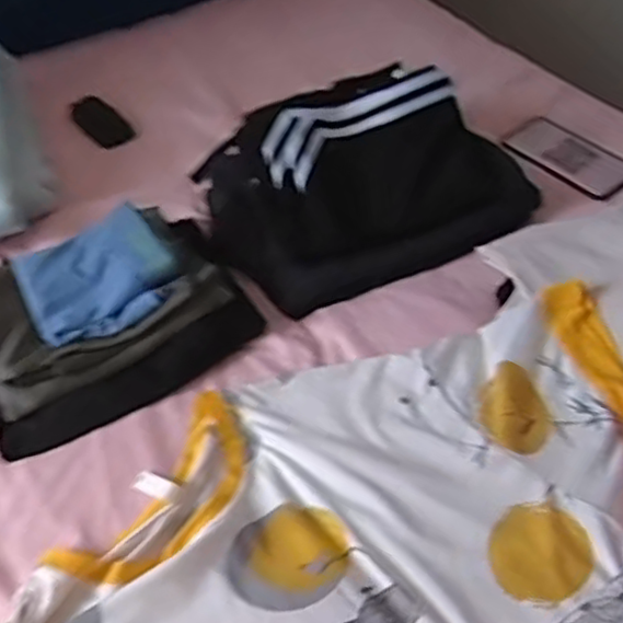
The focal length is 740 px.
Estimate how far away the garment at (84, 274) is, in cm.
72.2
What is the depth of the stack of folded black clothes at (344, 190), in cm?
81.9
